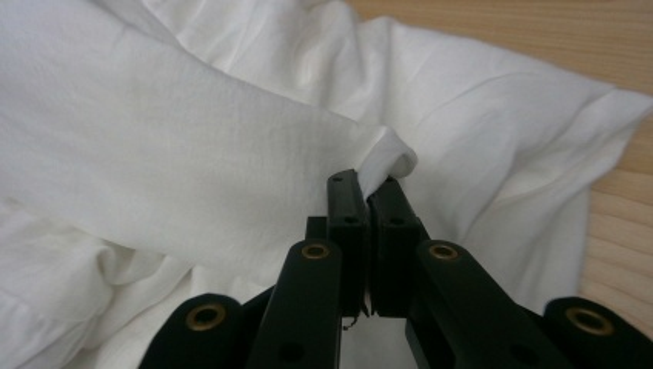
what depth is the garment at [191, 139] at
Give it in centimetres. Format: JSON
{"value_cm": 14.0}
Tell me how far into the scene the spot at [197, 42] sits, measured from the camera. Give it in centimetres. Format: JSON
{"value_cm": 21.7}
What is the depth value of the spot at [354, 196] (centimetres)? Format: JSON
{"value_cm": 9.1}
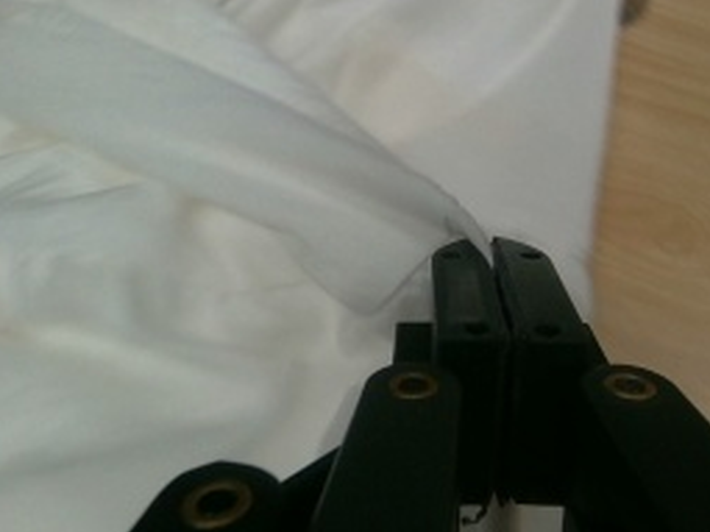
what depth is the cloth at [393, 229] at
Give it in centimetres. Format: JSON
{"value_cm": 17.4}
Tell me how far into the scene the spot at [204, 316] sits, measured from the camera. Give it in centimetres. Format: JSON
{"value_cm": 17.6}
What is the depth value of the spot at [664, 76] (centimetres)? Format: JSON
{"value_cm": 21.9}
